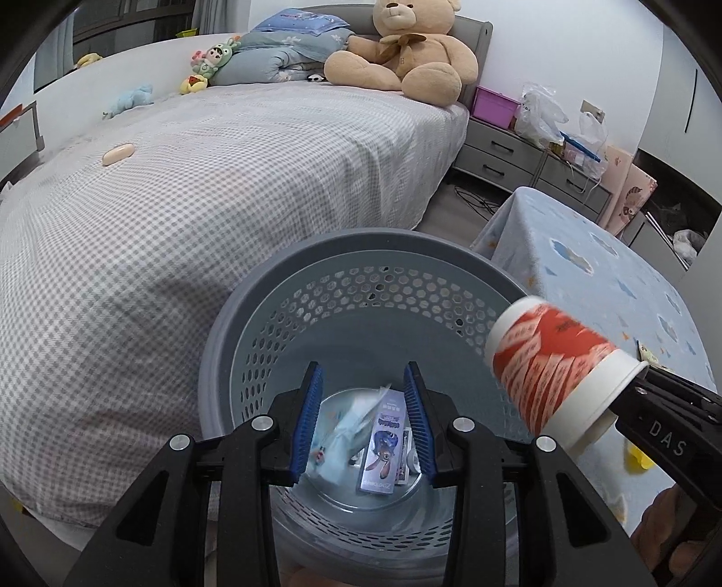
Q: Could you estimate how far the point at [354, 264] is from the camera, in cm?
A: 25.0 cm
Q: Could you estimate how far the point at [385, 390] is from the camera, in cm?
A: 30.9 cm
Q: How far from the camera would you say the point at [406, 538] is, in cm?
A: 14.7 cm
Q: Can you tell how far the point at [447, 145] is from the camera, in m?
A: 0.849 m
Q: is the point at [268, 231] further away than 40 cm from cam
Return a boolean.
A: False
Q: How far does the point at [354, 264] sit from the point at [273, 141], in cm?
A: 16.5 cm
